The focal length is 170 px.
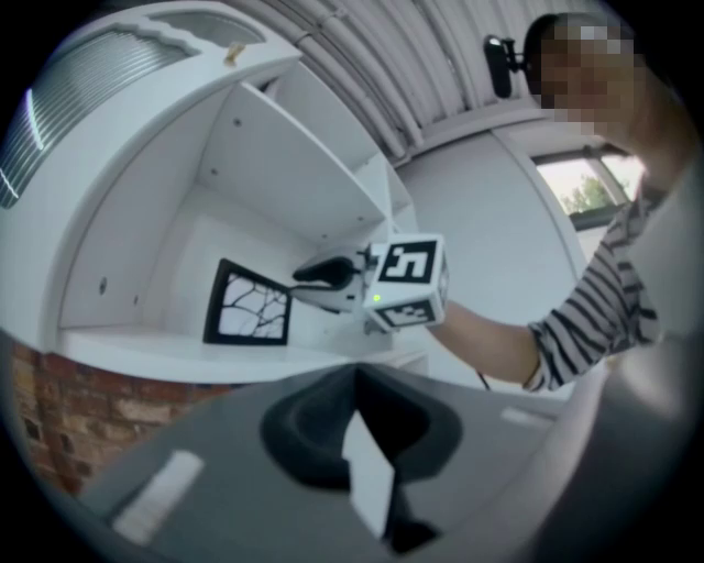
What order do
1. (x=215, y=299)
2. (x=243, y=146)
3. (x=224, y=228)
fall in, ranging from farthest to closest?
(x=224, y=228) > (x=243, y=146) > (x=215, y=299)

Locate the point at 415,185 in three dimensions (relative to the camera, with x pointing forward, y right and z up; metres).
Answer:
(1.130, 0.474, 0.740)

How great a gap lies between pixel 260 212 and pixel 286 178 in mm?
136

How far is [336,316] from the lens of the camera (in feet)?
1.321

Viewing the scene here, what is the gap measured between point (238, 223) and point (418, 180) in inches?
50.46

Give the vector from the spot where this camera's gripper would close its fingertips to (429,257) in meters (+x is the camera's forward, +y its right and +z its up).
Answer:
(0.031, 0.060, 0.074)

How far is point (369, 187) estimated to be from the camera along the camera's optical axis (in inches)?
18.44

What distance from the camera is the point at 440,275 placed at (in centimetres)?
13.5

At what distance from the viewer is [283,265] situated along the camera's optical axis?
407 mm

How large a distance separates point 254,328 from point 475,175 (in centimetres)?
139.3

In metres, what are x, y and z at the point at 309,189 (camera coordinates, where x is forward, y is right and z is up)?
(0.307, -0.090, 0.187)

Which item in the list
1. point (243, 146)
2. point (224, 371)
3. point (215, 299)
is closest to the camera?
point (224, 371)

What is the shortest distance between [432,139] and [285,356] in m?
1.582

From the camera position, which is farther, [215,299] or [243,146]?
[243,146]

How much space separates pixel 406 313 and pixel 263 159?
332mm

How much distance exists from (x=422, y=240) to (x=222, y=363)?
201 mm

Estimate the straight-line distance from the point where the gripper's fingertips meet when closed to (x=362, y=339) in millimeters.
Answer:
241

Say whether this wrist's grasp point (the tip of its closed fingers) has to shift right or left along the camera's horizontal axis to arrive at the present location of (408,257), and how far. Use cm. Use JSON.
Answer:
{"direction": "right", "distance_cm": 4.5}

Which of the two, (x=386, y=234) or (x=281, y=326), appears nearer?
(x=281, y=326)

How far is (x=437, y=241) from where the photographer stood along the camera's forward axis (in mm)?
146

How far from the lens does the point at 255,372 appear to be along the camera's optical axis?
10.9 centimetres

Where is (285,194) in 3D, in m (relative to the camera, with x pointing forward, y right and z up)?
(0.315, -0.145, 0.186)

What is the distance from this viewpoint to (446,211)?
93.4 cm

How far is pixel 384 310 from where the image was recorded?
0.483ft

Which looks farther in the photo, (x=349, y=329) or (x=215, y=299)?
(x=349, y=329)

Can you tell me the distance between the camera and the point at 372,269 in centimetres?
18.9

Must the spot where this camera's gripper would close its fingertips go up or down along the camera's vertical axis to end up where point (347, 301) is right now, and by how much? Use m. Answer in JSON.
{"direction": "up", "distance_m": 0.029}
